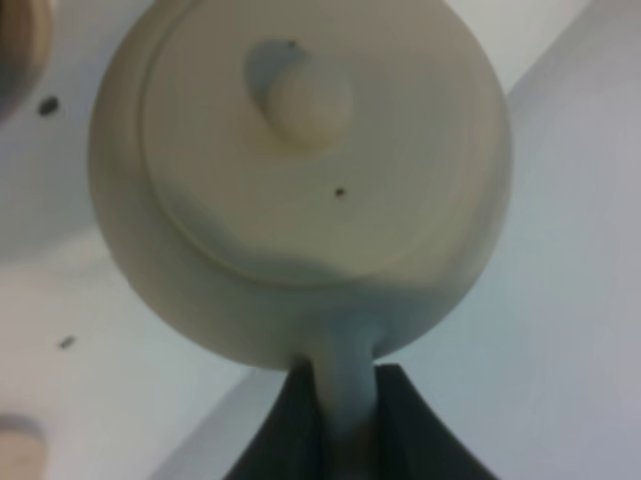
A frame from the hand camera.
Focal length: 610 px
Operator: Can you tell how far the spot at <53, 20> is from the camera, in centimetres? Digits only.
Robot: 17.5
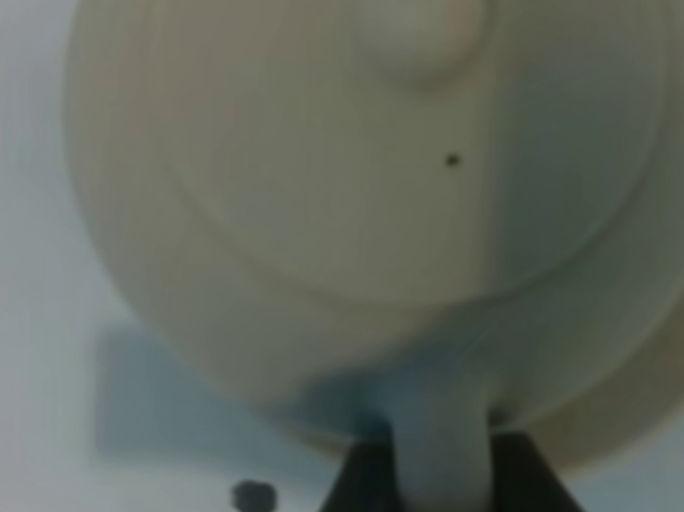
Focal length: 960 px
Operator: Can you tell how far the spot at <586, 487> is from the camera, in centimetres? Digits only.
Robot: 18.5
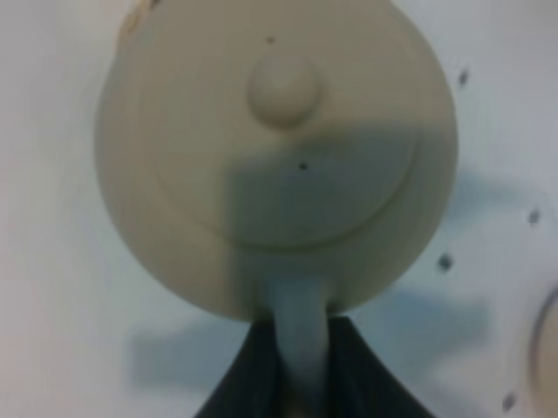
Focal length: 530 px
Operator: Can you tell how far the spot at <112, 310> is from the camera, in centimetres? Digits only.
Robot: 26.0
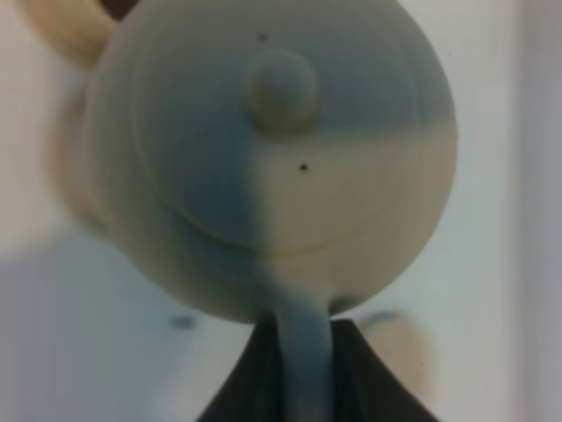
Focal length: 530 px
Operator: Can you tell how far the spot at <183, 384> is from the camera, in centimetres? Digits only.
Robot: 31.2
